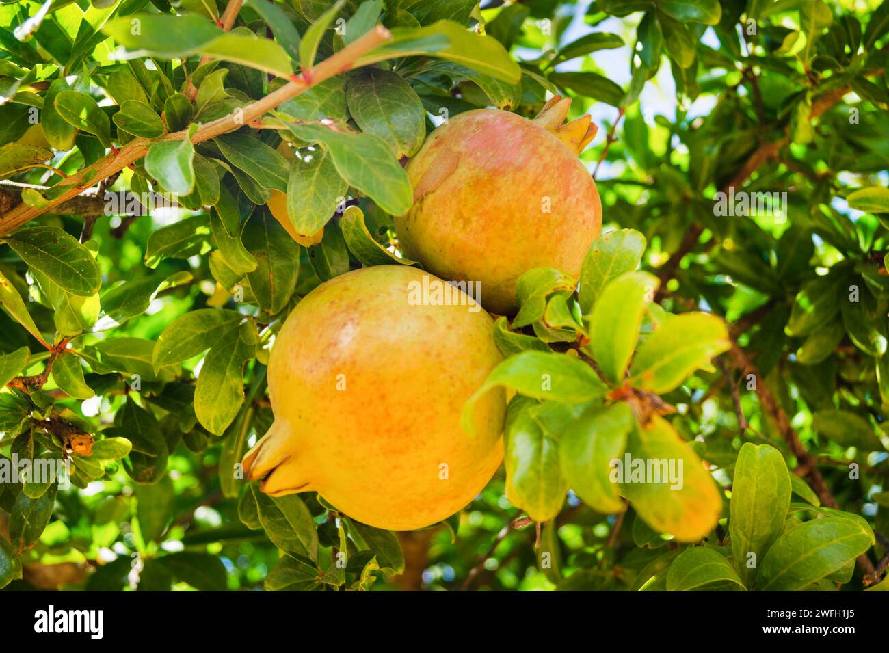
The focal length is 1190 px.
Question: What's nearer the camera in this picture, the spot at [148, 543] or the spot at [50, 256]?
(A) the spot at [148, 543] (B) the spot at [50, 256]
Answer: B

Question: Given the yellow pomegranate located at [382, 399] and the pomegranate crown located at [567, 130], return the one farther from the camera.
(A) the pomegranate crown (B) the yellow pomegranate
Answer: A

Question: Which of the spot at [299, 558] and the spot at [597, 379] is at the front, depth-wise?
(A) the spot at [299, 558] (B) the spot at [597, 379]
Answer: B

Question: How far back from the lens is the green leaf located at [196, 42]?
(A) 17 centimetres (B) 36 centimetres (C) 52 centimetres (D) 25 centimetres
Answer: B

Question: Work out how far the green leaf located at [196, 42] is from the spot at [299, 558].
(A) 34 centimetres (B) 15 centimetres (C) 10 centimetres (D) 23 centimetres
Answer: D

